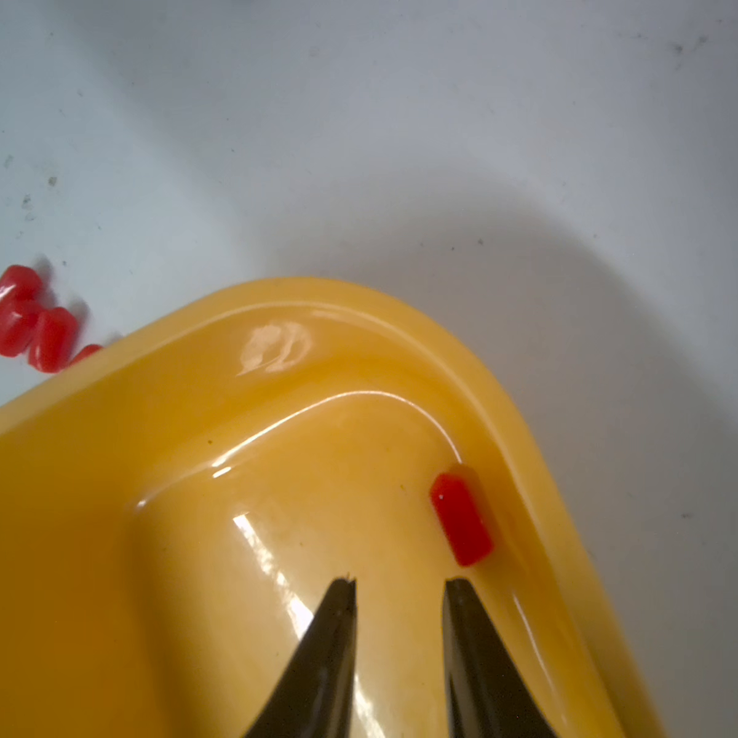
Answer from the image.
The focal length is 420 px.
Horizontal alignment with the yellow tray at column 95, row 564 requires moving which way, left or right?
For the yellow tray at column 95, row 564, it's left.
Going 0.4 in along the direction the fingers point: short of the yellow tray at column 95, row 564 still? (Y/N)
Y
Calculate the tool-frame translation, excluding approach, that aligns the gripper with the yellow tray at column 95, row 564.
It's 3.7 in to the left and 0.9 in down.
